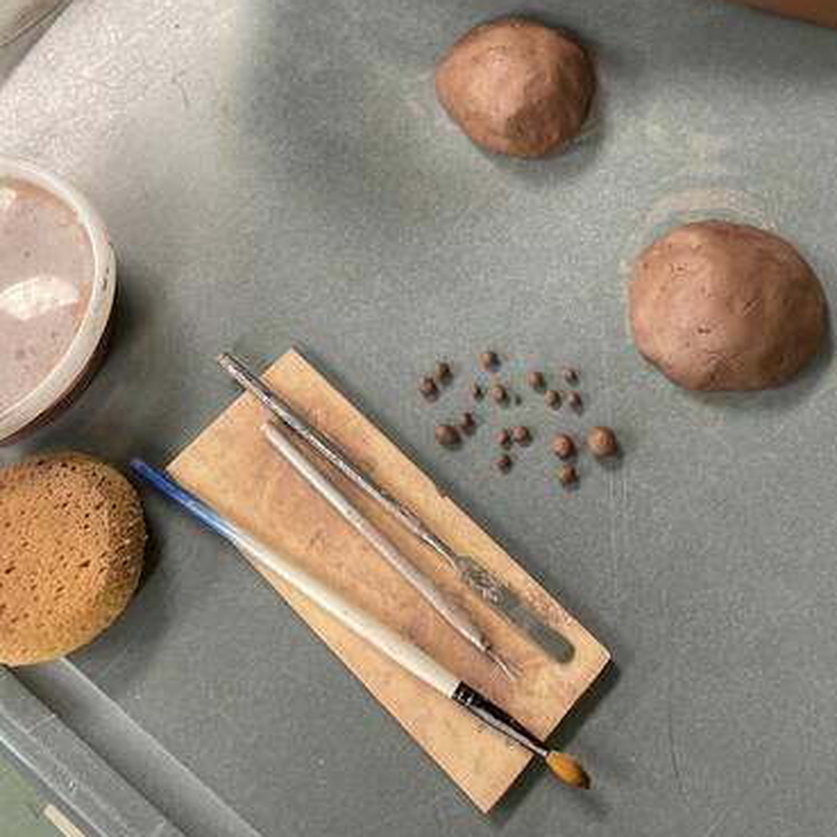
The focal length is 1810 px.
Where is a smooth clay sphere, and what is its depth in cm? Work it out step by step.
Position in the image: (724, 307)
Edges: (631, 289), (824, 327)
Size in the image = sqrt((824 - 631)**2 + (327 - 289)**2) = 197 px
Physical size ~ 6.5 cm
Distance from the camera = focal length * physical size / size in the image = 1810 * 6.5 / 197 = 59.7 cm
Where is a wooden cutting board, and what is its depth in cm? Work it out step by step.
Position in the image: (379, 588)
Edges: (230, 407), (538, 733)
Size in the image = sqrt((538 - 230)**2 + (733 - 407)**2) = 448 px
Physical size ~ 14.5 cm
Distance from the camera = focal length * physical size / size in the image = 1810 * 14.5 / 448 = 58.6 cm
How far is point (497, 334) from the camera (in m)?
0.61
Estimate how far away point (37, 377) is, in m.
0.60
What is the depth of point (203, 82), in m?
0.65
